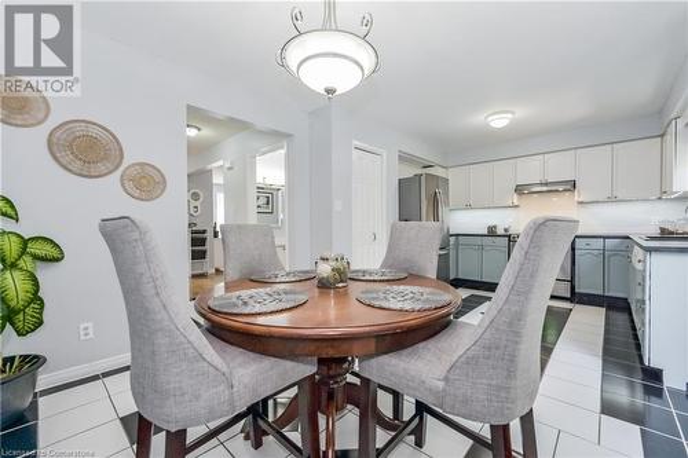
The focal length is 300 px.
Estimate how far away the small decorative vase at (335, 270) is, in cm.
154.4
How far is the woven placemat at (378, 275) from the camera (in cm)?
181.7
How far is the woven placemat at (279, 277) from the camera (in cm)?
182.5
